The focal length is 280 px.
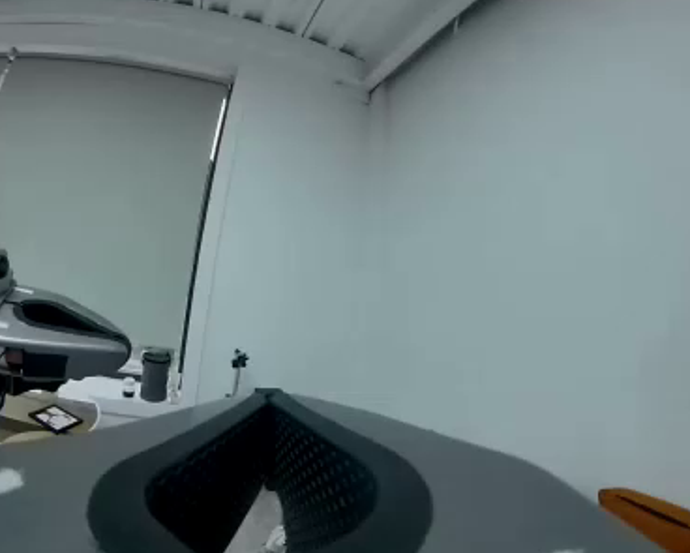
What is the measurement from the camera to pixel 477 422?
3.703ft

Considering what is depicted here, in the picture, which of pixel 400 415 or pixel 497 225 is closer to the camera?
pixel 497 225

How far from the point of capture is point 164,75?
1.51 meters

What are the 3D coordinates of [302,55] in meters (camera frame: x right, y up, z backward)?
(-0.234, 1.640, -1.766)

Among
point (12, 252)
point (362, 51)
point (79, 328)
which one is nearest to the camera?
point (79, 328)

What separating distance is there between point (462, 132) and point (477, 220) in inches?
20.10

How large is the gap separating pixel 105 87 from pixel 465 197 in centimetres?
243.7

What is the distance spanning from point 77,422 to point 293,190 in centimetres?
180.6

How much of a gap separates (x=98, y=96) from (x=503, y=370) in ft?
9.32

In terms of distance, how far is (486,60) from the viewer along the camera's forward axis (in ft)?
4.18

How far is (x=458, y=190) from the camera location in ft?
4.69

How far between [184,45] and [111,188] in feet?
3.86

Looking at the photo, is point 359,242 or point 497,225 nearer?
point 497,225

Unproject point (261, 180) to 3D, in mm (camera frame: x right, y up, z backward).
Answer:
(-522, 624, -1715)

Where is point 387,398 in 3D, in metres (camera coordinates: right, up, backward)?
(0.263, -0.707, -1.628)

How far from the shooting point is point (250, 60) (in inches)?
65.81

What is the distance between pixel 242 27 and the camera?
153.1 centimetres

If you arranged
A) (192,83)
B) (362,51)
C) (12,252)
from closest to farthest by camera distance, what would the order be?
1. (12,252)
2. (192,83)
3. (362,51)

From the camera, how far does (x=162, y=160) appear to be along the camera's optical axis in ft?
5.06

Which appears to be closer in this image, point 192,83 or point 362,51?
point 192,83

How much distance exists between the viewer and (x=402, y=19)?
61.78 inches

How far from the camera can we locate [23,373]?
0.11 meters

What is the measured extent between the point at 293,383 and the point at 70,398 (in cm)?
136.1
